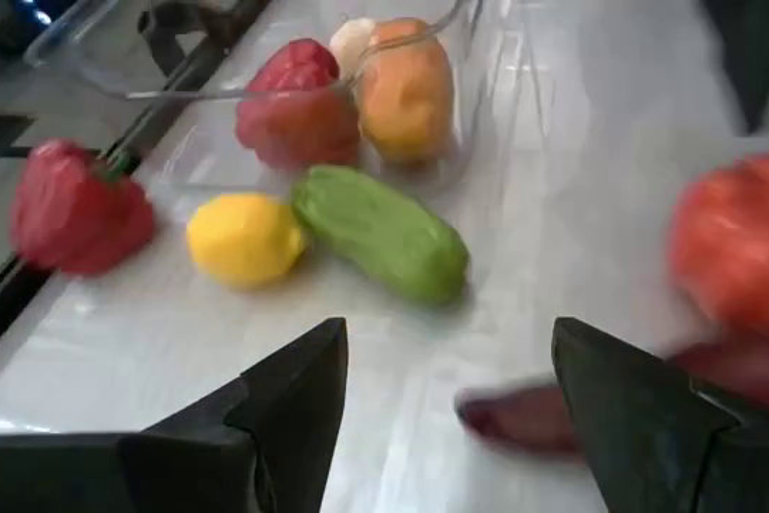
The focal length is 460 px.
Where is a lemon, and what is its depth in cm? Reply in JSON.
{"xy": [247, 242], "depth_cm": 24.6}
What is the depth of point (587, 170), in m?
0.280
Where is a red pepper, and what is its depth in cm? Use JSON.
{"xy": [81, 214], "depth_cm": 27.2}
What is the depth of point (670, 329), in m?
0.214
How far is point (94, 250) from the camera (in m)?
0.287
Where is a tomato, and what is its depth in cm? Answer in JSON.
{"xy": [765, 220], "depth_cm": 17.5}
